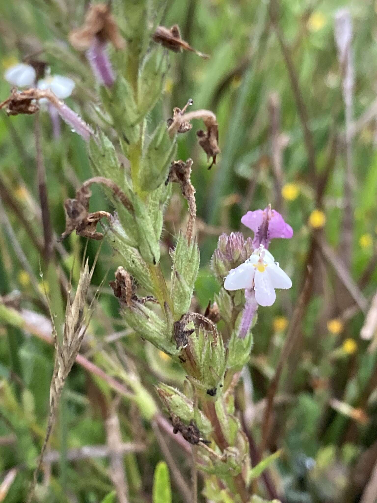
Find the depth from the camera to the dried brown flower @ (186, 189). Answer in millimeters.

120 mm

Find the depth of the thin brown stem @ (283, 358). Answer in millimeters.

153 mm

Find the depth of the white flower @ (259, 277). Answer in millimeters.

118 mm

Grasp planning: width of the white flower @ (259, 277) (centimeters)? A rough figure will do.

1 cm

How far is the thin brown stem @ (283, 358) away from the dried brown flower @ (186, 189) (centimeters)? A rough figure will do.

5 cm

